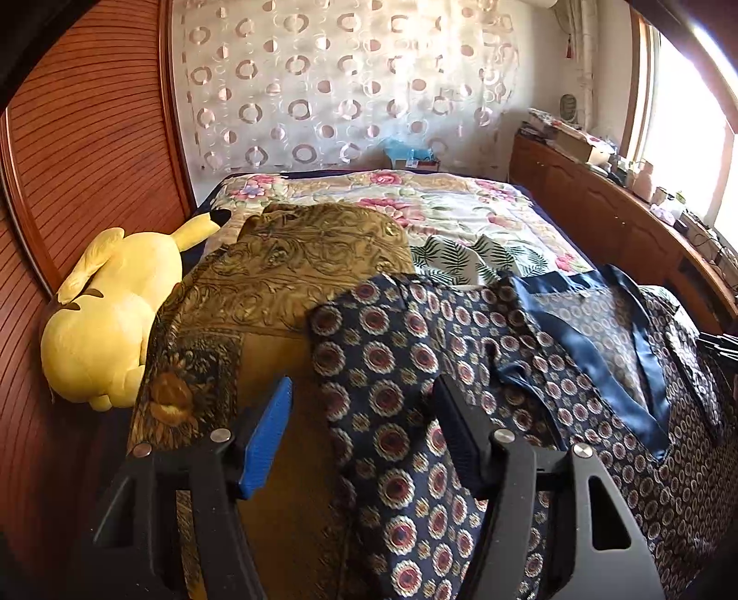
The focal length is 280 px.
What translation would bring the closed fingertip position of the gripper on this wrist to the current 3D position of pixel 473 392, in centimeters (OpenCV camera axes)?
(6.7, 1.4, 2.6)

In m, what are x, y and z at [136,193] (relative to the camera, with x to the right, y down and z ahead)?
(-0.635, -0.330, 0.561)

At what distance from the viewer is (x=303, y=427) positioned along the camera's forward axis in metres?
0.113

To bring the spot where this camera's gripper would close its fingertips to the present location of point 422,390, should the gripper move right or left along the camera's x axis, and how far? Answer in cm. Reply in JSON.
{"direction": "right", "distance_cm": 2.7}

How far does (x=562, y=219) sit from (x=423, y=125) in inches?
42.22

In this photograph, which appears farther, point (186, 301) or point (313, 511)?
point (186, 301)

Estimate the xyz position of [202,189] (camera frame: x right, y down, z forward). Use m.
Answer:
(-1.120, -0.845, 1.643)

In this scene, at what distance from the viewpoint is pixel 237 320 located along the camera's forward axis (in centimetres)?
13.9

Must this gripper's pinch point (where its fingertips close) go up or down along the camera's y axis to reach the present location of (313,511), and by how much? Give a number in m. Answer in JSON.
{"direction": "down", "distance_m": 0.044}

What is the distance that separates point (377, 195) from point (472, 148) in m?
1.189

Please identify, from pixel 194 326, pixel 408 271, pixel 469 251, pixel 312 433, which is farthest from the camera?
pixel 469 251

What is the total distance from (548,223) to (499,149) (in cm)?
107.2

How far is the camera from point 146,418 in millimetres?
116

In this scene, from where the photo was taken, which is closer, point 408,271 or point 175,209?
point 408,271

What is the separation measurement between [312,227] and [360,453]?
0.144m

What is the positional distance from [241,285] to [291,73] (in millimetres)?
1788

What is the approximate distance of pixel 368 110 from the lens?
1464 mm

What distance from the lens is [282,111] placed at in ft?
4.559

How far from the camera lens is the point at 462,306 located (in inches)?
8.06

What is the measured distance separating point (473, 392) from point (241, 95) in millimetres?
1925

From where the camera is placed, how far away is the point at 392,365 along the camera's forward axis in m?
0.126

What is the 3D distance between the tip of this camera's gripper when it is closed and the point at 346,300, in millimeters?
42

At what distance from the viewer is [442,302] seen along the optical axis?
0.188 m

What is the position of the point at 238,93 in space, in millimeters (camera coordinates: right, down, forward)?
(-753, -1324, 1243)

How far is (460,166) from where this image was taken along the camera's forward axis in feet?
5.726

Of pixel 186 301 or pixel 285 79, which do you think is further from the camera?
pixel 285 79

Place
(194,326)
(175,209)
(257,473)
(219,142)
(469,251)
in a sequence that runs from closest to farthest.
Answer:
1. (257,473)
2. (194,326)
3. (469,251)
4. (175,209)
5. (219,142)
